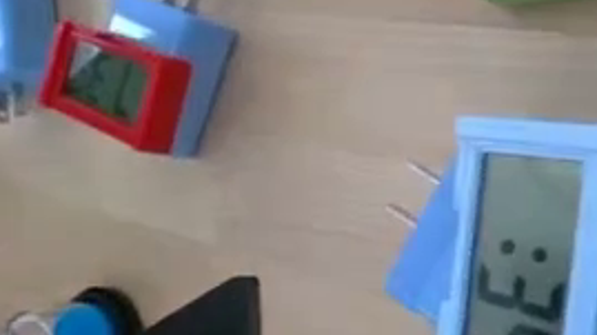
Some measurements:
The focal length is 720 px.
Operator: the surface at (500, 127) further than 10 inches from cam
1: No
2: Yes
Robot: 1
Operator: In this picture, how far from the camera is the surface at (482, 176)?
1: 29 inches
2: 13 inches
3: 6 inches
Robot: 3
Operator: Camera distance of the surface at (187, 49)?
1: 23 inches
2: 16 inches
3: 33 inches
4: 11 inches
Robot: 4
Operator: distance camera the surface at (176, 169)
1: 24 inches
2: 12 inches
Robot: 2
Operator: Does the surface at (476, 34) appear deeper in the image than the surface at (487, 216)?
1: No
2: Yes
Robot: 2
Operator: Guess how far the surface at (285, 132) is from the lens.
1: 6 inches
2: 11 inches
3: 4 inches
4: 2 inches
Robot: 2
